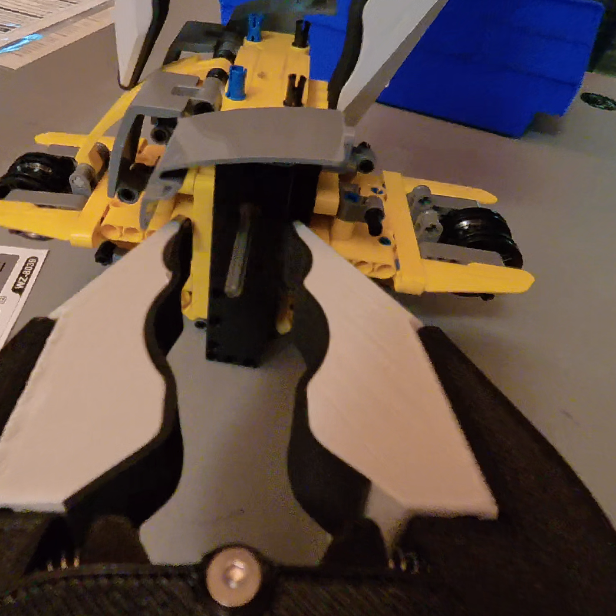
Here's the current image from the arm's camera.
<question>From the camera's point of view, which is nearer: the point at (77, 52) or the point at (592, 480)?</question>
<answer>The point at (592, 480)</answer>
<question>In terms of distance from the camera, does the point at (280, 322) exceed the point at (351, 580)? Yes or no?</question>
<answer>Yes</answer>
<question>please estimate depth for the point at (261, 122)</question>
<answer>0.106 m</answer>
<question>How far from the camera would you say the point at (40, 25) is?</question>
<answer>0.418 m</answer>
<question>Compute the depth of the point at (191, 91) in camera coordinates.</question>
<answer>0.127 m</answer>
